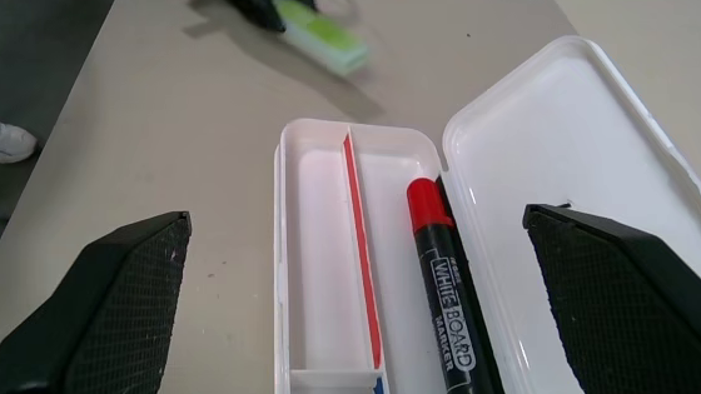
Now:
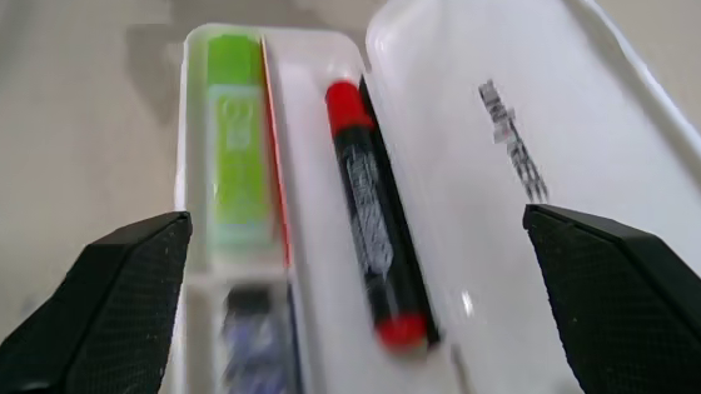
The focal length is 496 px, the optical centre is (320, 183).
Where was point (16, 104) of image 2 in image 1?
[128, 186]
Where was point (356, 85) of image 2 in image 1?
[435, 184]
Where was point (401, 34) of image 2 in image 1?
[478, 139]
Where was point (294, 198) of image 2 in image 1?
[377, 290]
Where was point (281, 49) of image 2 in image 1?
[366, 143]
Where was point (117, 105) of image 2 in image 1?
[214, 190]
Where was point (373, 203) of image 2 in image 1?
[456, 306]
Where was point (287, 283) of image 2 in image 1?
[374, 377]
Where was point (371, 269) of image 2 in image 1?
[454, 370]
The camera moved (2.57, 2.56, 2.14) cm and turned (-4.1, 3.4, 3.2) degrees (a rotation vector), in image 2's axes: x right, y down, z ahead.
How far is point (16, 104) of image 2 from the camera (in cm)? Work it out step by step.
Match in image 1: (128, 186)
Lens distortion: small
Corrected for the turn = (128, 186) rotated by (4.1, -3.4, -3.2) degrees = (93, 162)
Parallax in x = 93 − 16 = 77 px
Pixels from centre = 93 − 320 = -227 px
Depth = (focal length × move right − pixels from centre × move ahead) / parallax = (496 × 2.57 − (-227) × 2.14) / 77 = (1274.72 − (-485.78)) / 77 = 1760.5 / 77 = 22.9 cm
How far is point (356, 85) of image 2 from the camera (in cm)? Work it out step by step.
Match in image 1: (435, 184)
Lens distortion: small
Corrected for the turn = (435, 184) rotated by (4.1, -3.4, -3.2) degrees = (404, 143)
Parallax in y = 143 − 85 = 58 px
Pixels from centre = 143 − 183 = -40 px
Depth = (focal length × move down − pixels from centre × move ahead) / parallax = (496 × 2.56 − (-40) × 2.14) / 58 = (1269.76 − (-85.6)) / 58 = 1355.36 / 58 = 23.4 cm
